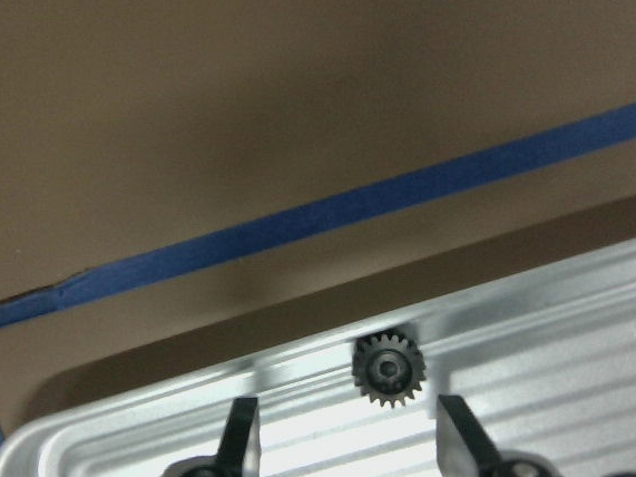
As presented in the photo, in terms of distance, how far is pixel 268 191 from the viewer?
16.3 cm

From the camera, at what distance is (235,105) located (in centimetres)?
16.0

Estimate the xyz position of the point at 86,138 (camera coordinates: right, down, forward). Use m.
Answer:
(-0.074, -0.032, 0.163)

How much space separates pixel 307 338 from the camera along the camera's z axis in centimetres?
15.5

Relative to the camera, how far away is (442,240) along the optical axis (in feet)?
0.530

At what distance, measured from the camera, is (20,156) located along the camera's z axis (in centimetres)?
16.5

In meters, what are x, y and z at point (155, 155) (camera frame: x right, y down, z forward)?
(-0.051, -0.026, 0.163)

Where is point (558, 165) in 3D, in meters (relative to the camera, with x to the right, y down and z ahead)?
(0.072, -0.022, 0.157)

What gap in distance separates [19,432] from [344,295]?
0.107 m

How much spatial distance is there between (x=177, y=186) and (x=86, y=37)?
0.177 ft

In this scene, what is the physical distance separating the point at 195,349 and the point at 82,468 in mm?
56

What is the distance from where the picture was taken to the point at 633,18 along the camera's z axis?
15.2cm

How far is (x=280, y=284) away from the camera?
0.165 metres

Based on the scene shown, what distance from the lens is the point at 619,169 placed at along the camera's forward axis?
15.7 cm

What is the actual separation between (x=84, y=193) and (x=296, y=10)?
0.289 feet

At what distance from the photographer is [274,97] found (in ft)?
0.523

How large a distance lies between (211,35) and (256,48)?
0.048ft

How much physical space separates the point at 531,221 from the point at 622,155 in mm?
32
